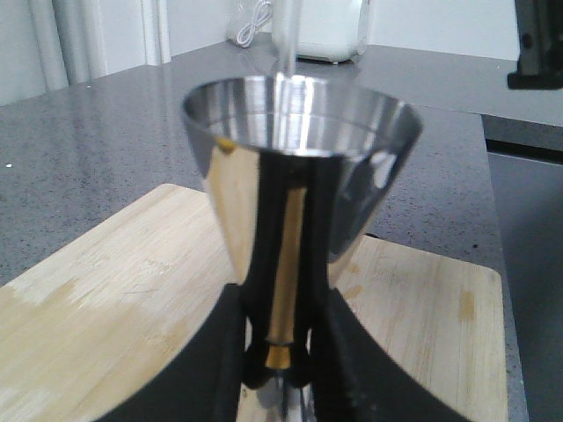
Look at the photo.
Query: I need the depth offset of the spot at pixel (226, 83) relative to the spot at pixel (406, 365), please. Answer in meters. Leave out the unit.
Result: -0.117
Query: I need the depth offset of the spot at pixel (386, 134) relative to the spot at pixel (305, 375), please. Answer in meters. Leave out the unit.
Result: 0.038
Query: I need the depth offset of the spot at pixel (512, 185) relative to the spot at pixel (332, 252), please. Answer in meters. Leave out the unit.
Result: 0.611
